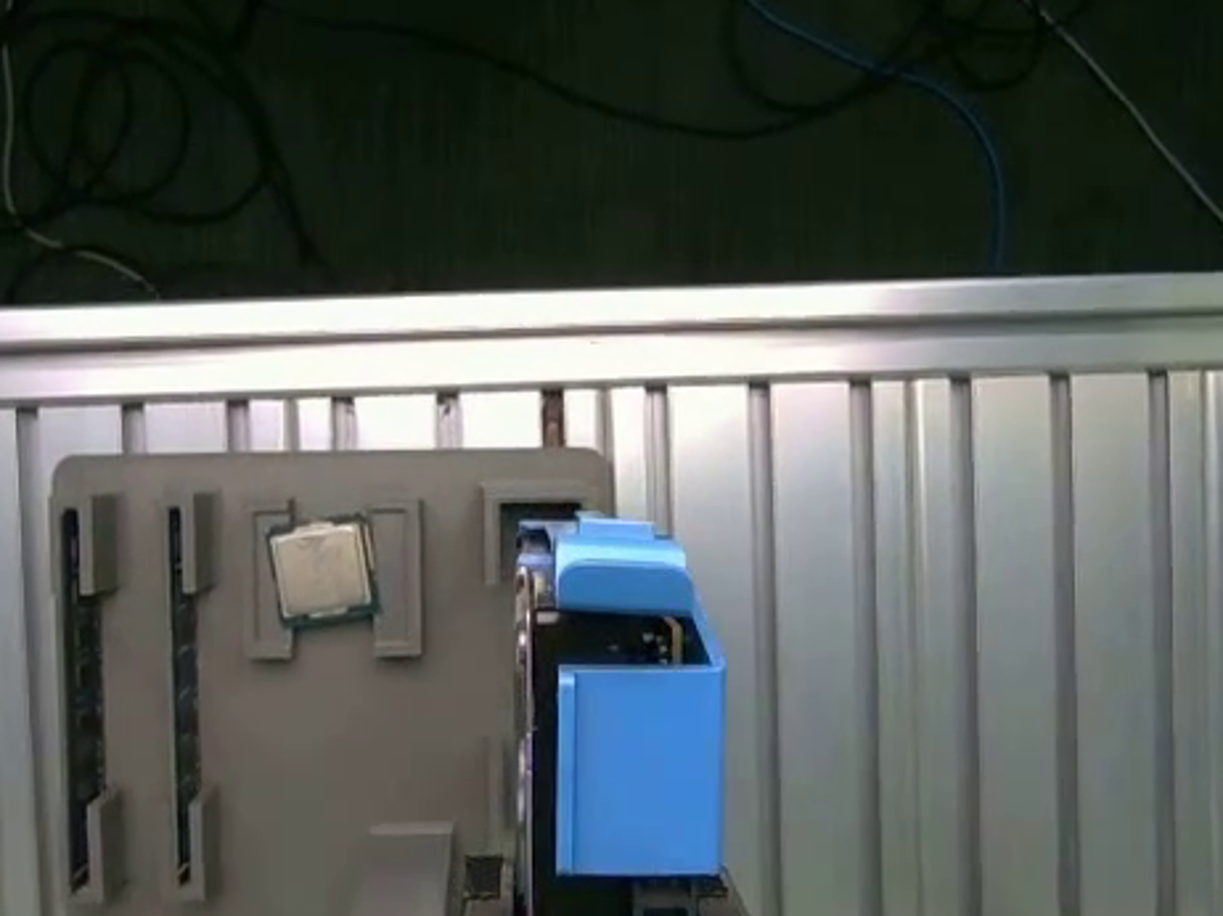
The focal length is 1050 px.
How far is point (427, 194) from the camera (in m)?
1.231
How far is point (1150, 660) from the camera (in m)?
0.414
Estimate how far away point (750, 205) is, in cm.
125.2
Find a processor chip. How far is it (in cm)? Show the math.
Location: (321, 559)
Edge pixels: (316, 521), (331, 621)
Apparent span = √((331 − 316)² + (621 − 521)²) = 101 px
True span ≈ 3.7 cm
Distance from the camera = focal length × true span ÷ apparent span = 1050 × 3.7 ÷ 101 = 38.5 cm
